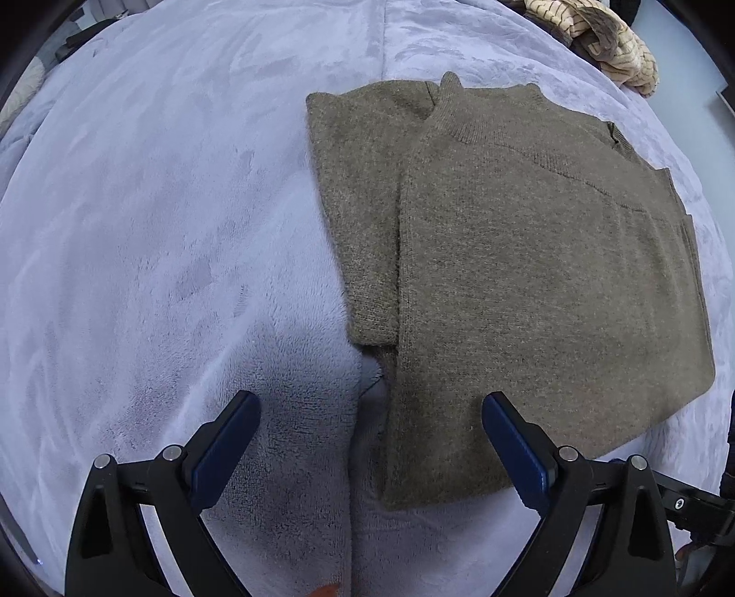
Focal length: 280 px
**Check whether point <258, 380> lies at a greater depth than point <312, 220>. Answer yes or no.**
no

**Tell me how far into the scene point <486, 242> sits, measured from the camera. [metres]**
0.132m

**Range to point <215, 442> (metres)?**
0.073m

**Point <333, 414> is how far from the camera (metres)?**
0.114m

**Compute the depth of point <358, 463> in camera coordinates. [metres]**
0.124m

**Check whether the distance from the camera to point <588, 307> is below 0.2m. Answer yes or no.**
yes

